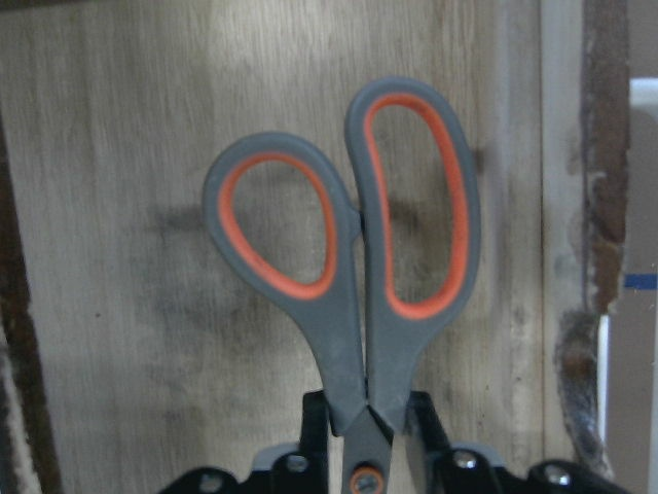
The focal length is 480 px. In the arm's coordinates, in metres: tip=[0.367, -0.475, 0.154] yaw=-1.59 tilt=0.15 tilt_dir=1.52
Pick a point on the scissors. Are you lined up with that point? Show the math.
Scissors: at (366, 398)
Spot straight below the gripper: (366, 420)
Error right in the picture ~ 0.001 m
Error up in the picture ~ 0.013 m
Picture right, in the arm's axes = (cos(yaw), sin(yaw)) = (cos(-1.59), sin(-1.59)) = (-0.019, -1.000)
Picture up, in the arm's axes = (-sin(yaw), cos(yaw)) = (1.000, -0.019)
Move = error right * picture right + error up * picture up = 0.001 * (-0.019, -1.000) + 0.013 * (1.000, -0.019) = (0.013, -0.001) m
New position = tip + move = (0.367, -0.475) + (0.013, -0.001) = (0.380, -0.476) m
Distance to move = sqrt(0.013**2 + (-0.001)**2) = 0.013 m
Lined up (within 0.02 m)? 0.013 < 0.02, so yes
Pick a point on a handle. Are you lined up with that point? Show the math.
Handle: at (401, 326)
Spot straight below the gripper: (366, 420)
Error right in the picture ~ 0.012 m
Error up in the picture ~ 0.036 m
Picture right, in the arm's axes = (cos(yaw), sin(yaw)) = (cos(-1.59), sin(-1.59)) = (-0.019, -1.000)
Picture up, in the arm's axes = (-sin(yaw), cos(yaw)) = (1.000, -0.019)
Move = error right * picture right + error up * picture up = 0.012 * (-0.019, -1.000) + 0.036 * (1.000, -0.019) = (0.036, -0.013) m
New position = tip + move = (0.367, -0.475) + (0.036, -0.013) = (0.403, -0.488) m
Distance to move = sqrt(0.036**2 + (-0.013)**2) = 0.038 m
Lined up (within 0.02 m)? 0.038 >= 0.02, so no
